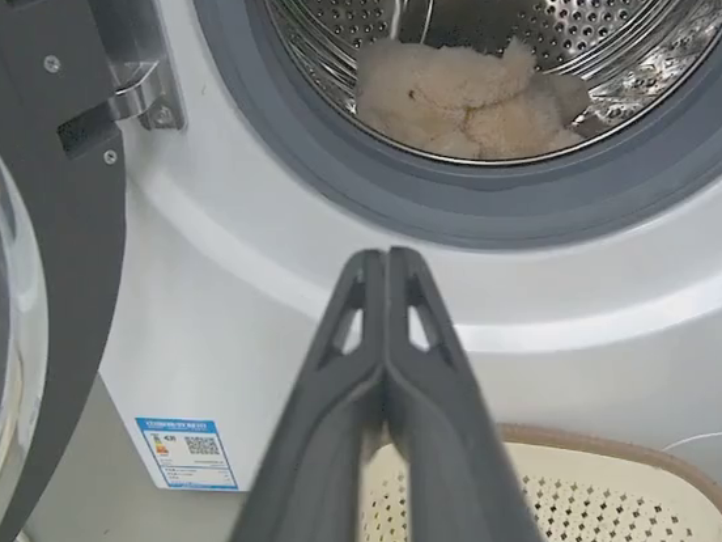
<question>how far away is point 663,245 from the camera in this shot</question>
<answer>Around 40.4 centimetres.</answer>
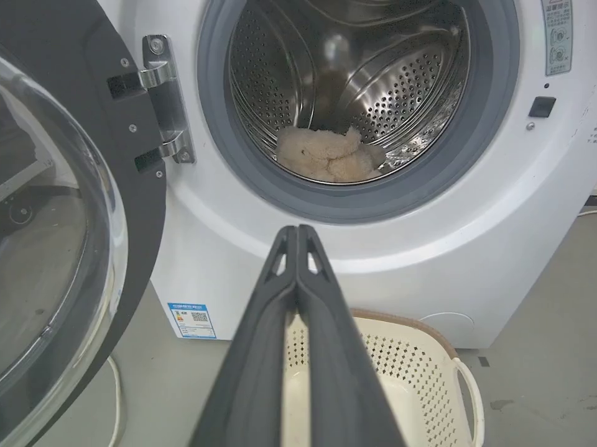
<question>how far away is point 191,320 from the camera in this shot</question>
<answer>Around 56.8 centimetres.</answer>
